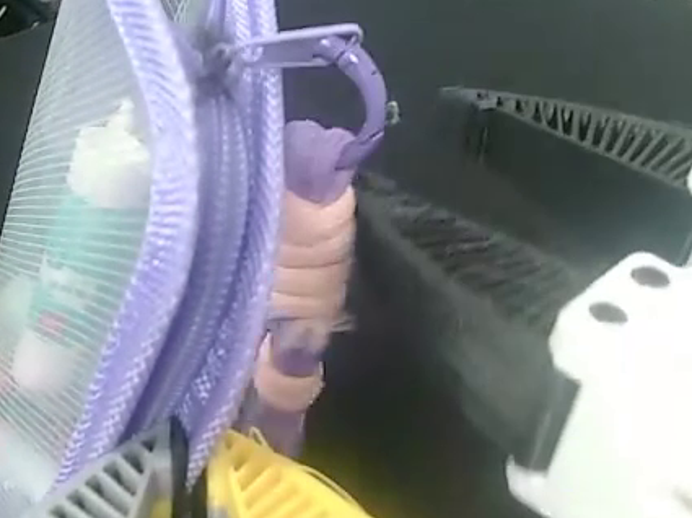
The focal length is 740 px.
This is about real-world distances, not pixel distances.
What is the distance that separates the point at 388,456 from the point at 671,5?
1.318 feet

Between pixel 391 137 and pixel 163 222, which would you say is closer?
pixel 163 222

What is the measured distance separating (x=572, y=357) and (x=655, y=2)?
0.498 m

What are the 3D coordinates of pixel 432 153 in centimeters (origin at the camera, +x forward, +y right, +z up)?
(41.0, 4.6, 5.6)

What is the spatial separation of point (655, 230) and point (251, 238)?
0.081 m

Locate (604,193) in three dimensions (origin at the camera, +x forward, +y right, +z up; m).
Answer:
(0.164, 0.054, 0.014)

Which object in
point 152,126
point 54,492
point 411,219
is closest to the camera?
point 54,492

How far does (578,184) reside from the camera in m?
0.169

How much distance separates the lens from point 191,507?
122mm

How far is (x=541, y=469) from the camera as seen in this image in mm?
118

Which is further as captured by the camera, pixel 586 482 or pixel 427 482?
pixel 427 482

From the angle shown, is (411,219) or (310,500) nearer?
(310,500)

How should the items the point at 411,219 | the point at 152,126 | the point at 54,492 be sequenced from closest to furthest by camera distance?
the point at 54,492
the point at 152,126
the point at 411,219

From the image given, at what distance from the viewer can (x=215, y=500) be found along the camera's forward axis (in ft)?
0.375

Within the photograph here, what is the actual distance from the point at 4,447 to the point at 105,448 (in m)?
0.066

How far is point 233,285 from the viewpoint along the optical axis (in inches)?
5.13

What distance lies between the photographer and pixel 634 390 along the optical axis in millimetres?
103

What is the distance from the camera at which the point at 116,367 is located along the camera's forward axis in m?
0.128

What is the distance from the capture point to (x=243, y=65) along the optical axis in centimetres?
13.2

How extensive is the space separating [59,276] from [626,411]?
0.123m

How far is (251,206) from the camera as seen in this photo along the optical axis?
13.1 centimetres

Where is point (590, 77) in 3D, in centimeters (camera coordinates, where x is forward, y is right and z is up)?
(47.4, 14.5, 10.8)

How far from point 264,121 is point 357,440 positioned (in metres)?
0.190
